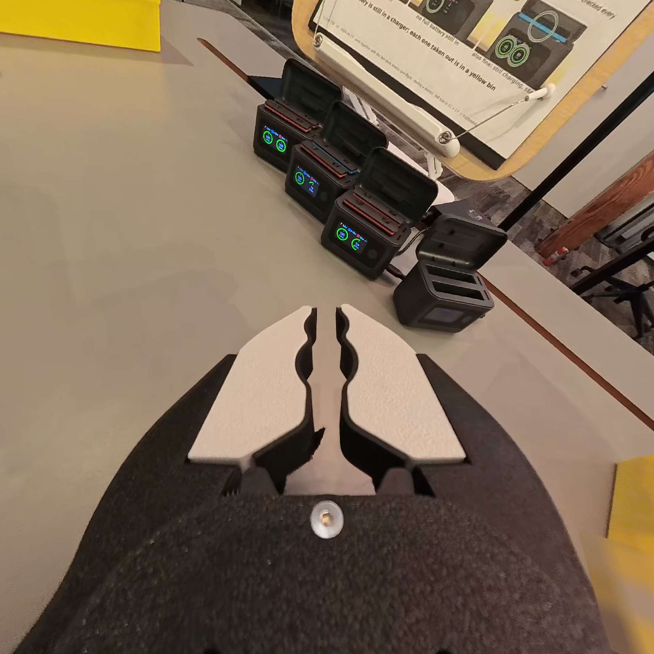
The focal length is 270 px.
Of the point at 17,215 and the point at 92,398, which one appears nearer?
the point at 92,398

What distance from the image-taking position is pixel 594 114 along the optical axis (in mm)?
2568

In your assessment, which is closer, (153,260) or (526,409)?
(153,260)

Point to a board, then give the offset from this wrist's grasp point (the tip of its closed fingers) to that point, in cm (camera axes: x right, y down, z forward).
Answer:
[460, 71], offset (13.4, -24.9, 13.2)

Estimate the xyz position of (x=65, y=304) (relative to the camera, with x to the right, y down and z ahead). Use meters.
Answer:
(-0.166, -0.014, 0.175)

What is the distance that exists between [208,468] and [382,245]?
234mm

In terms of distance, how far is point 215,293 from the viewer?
0.216 m

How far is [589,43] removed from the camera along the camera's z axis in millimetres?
237

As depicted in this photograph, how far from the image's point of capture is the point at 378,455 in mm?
67

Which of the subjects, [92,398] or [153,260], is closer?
[92,398]

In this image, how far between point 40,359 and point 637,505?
42.9 cm

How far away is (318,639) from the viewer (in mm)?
37

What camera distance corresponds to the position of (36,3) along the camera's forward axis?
0.298m

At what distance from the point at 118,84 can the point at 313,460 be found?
0.463 meters

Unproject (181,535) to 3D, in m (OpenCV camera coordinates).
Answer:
(-0.025, 0.036, 0.047)

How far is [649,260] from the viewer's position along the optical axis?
10.567 ft

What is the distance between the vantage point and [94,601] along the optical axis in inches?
1.60

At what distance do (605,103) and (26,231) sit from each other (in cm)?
409.3
